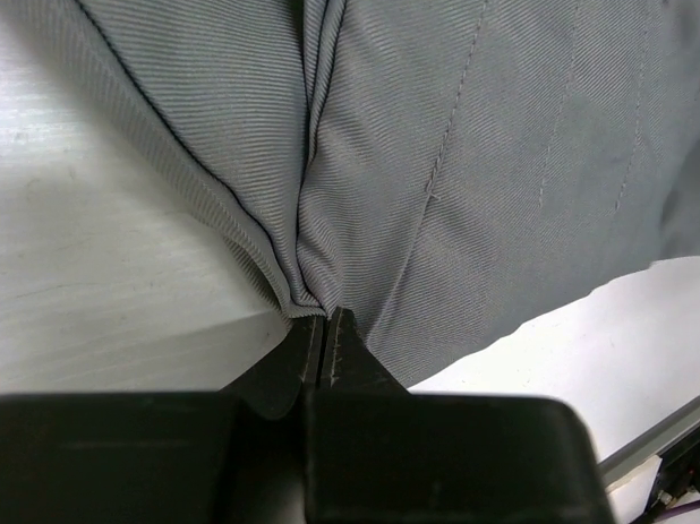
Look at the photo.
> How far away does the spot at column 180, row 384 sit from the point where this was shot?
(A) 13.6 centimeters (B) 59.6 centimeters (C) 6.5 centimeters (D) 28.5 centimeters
A
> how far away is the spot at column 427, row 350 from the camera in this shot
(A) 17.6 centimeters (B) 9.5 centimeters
A
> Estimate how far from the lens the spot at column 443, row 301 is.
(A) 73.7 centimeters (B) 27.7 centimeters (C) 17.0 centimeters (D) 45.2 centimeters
C
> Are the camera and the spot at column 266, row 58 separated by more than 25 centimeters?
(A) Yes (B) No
B
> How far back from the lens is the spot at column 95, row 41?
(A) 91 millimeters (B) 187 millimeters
A
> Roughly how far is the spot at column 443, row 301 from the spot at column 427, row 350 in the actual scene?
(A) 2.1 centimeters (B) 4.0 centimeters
A
